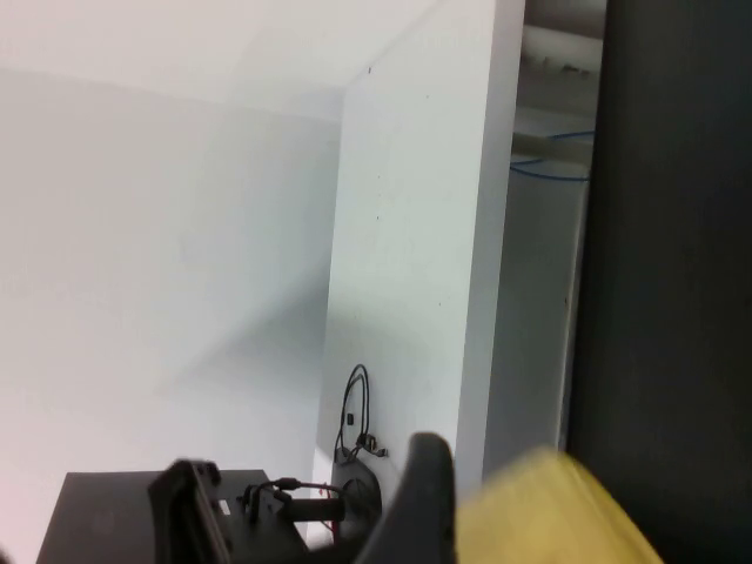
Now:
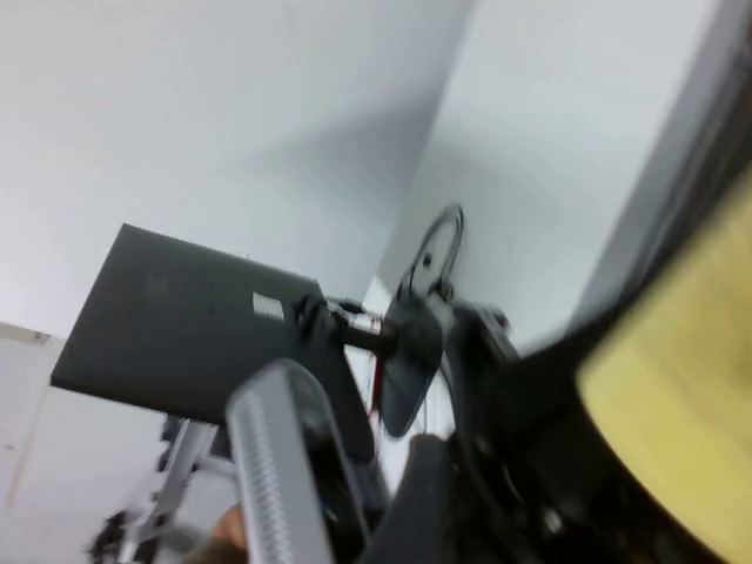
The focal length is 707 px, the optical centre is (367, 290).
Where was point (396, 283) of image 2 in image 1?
[332, 449]
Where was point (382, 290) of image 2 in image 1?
[324, 459]
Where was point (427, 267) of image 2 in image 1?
[351, 426]
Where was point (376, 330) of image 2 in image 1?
[322, 499]
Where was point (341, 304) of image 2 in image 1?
[278, 485]
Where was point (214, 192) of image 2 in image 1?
[150, 416]
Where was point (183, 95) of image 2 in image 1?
[102, 340]
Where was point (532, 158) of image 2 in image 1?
[399, 309]
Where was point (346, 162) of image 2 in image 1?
[265, 353]
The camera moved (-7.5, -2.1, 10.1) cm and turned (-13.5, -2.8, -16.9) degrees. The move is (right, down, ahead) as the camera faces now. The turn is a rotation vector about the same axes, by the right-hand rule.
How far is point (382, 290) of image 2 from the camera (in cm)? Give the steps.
Match in image 1: (324, 459)
Lens distortion: small
With the camera's turn undone = (324, 459) rotated by (13.5, 2.8, 16.9) degrees = (337, 277)
Disparity in x = 337 - 382 = -45 px
Pixels from centre = 337 - 367 = -30 px
Depth = (focal length * move right - pixels from centre * move ahead) / disparity = (707 * (-7.5) - (-30) * 10.1) / (-45) = (-5302.5 - (-303)) / (-45) = -4999.5 / (-45) = 111.1 cm
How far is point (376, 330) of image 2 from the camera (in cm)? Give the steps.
Match in image 1: (322, 499)
Lens distortion: small
With the camera's turn undone = (322, 499) rotated by (13.5, 2.8, 16.9) degrees = (325, 313)
Disparity in x = 325 - 376 = -51 px
Pixels from centre = 325 - 367 = -42 px
Depth = (focal length * move right - pixels from centre * move ahead) / disparity = (707 * (-7.5) - (-42) * 10.1) / (-51) = (-5302.5 - (-424.2)) / (-51) = -4878.3 / (-51) = 95.7 cm
